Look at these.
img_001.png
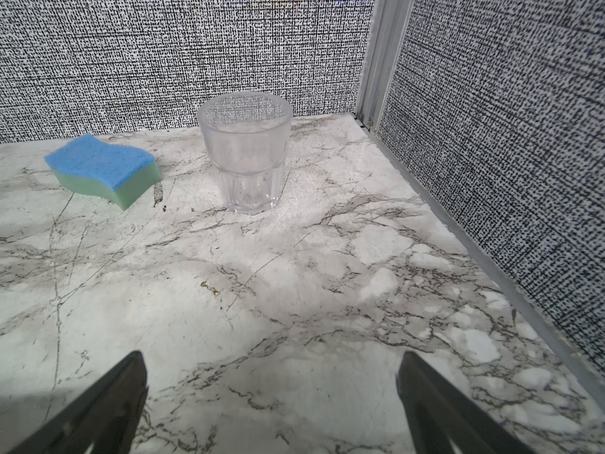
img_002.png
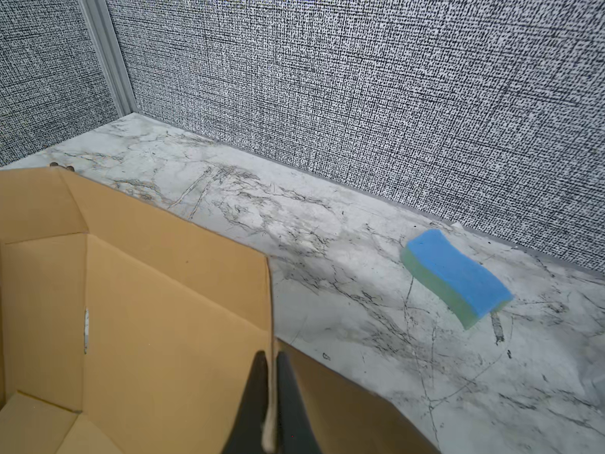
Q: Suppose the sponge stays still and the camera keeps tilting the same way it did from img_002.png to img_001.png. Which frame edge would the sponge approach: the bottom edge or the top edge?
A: The top edge.
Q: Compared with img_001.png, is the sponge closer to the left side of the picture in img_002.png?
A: No.
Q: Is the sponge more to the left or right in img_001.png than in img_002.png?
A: Left.
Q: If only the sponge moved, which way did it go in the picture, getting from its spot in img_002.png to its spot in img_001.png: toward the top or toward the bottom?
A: Toward the top.
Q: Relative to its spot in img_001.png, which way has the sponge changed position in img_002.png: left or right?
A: Right.
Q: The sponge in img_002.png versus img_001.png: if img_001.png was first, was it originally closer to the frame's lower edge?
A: No.
